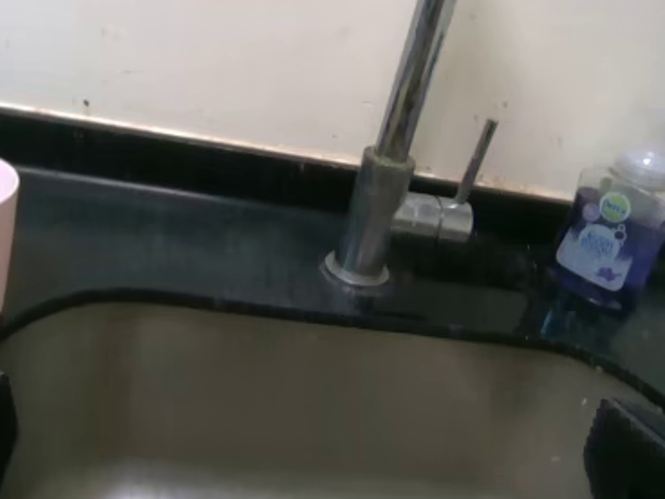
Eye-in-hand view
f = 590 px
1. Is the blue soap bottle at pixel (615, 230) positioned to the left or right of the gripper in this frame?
It's right for the blue soap bottle at pixel (615, 230).
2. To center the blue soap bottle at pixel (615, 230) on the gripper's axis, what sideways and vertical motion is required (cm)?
To line the gripper up with the blue soap bottle at pixel (615, 230) in its own frame, it should move 22.5 cm right and 14.6 cm down.
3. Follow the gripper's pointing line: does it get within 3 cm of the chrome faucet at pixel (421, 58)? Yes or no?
no
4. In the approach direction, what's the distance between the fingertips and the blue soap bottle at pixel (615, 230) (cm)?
30.5 cm more.
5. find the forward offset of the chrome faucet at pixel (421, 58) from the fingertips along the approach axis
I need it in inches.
The chrome faucet at pixel (421, 58) is 11.4 in ahead.
